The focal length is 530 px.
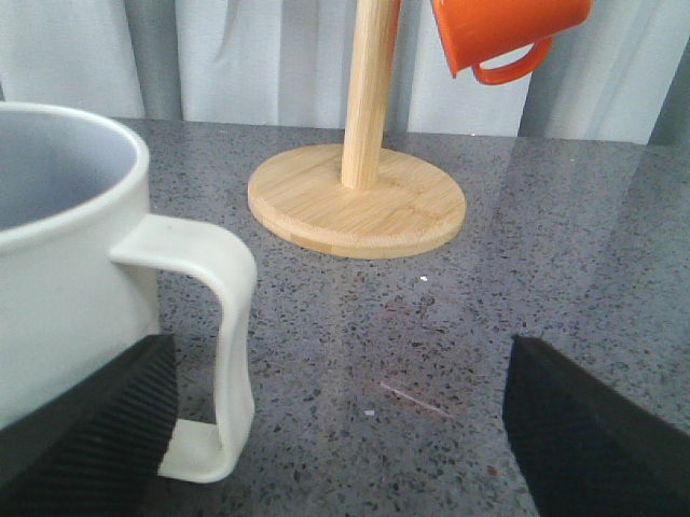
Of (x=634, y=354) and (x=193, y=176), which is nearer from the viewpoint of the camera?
(x=634, y=354)

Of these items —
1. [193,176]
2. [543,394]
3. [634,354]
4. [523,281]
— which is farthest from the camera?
[193,176]

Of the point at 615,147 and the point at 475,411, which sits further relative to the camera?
the point at 615,147

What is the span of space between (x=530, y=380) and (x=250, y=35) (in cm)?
36.2

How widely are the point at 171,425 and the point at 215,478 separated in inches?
2.06

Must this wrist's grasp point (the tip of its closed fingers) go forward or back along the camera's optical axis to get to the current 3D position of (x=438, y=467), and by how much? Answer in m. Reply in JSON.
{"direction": "forward", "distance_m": 0.056}

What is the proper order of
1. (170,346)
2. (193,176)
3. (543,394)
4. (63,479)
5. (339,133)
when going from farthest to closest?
1. (339,133)
2. (193,176)
3. (170,346)
4. (543,394)
5. (63,479)

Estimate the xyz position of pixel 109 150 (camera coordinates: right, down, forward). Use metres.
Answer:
(-0.063, -0.026, 0.145)

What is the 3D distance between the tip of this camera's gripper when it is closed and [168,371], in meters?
0.039

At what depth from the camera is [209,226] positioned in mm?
125

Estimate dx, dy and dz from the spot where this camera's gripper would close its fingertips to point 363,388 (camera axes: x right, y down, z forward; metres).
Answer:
(0.005, 0.021, 0.082)

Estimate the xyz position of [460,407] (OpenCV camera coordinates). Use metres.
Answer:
(0.044, 0.059, 0.195)

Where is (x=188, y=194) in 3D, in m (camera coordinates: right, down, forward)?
(-0.091, -0.031, 0.316)

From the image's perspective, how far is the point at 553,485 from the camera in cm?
9.1

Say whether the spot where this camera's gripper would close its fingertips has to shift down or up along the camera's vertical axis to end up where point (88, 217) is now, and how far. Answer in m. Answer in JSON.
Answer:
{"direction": "up", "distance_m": 0.038}

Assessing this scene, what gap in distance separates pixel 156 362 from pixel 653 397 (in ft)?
0.628

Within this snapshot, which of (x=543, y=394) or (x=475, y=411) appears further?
(x=475, y=411)

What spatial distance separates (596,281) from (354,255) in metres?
0.125

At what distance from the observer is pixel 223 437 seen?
0.451 feet

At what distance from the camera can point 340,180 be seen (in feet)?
1.063

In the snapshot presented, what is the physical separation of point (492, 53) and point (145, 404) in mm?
229

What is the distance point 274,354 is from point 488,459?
0.086m

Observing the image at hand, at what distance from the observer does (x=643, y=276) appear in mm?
283

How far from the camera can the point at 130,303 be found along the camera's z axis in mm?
126

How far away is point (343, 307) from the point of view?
0.237 meters

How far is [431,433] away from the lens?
0.603ft

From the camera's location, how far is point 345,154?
314 millimetres
